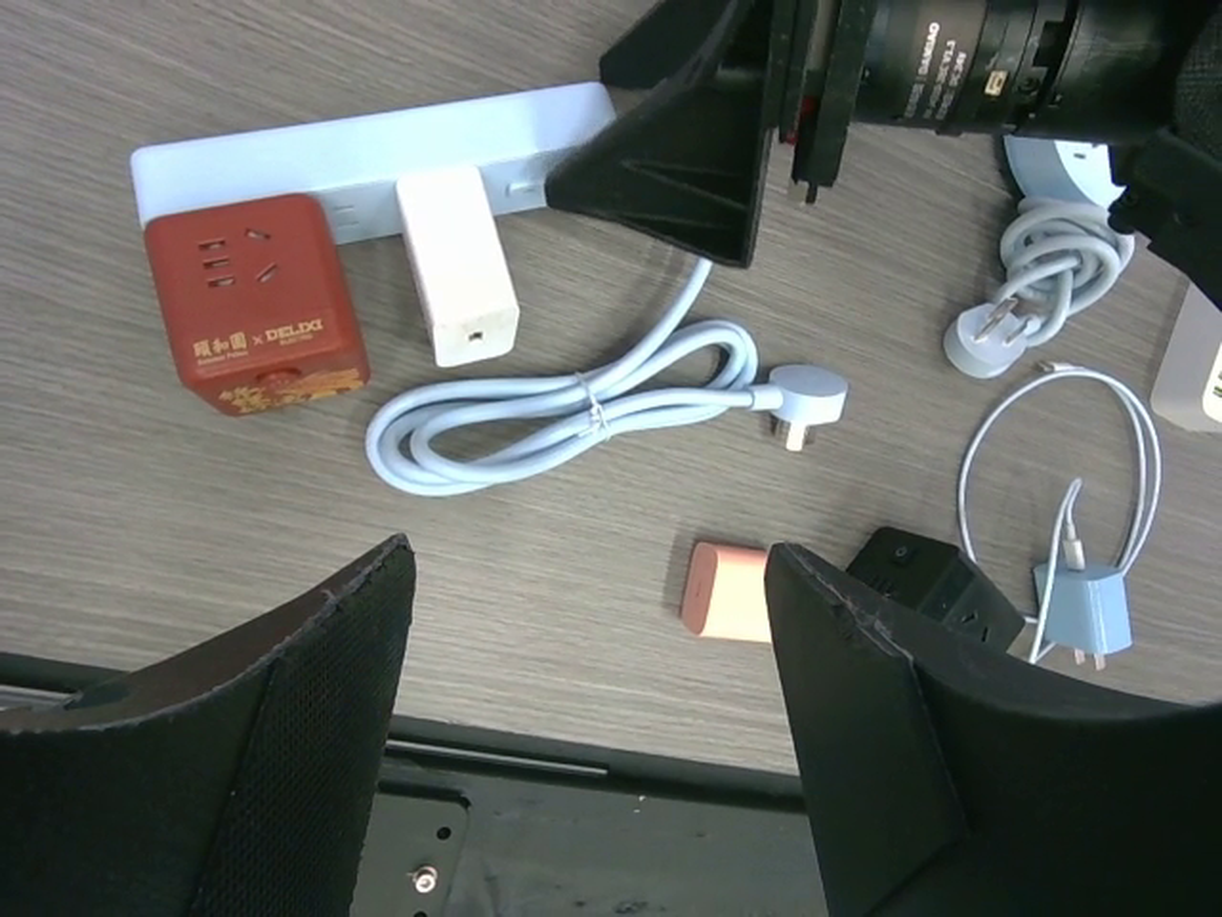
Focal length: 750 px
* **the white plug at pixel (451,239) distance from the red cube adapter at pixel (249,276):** 7 centimetres
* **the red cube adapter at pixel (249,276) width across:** 6 centimetres
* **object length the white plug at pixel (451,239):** 7 centimetres
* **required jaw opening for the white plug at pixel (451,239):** 3 centimetres
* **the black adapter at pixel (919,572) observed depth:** 35 centimetres
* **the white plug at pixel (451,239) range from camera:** 26 centimetres
